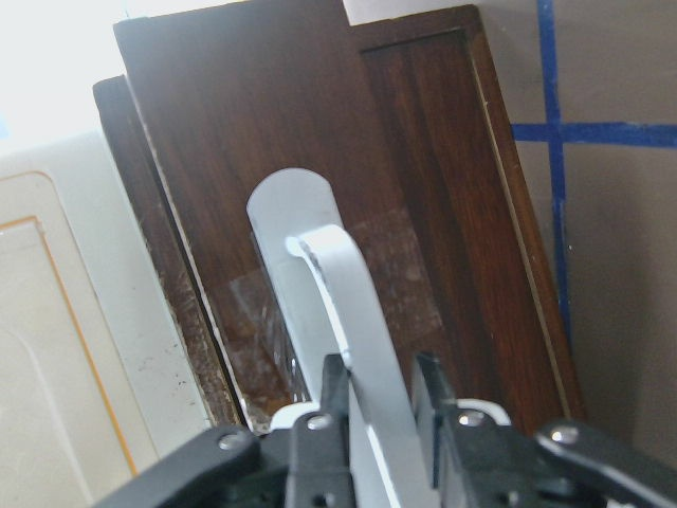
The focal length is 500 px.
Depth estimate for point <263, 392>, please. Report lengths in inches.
Approx. 7.5in.

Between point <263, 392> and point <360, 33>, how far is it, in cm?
Approx. 18.0cm.

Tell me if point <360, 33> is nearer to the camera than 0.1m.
Nope.

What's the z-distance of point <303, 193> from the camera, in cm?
Approx. 17.4cm.

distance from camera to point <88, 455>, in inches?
Approx. 8.9in.

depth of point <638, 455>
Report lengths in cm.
Approx. 9.6cm.

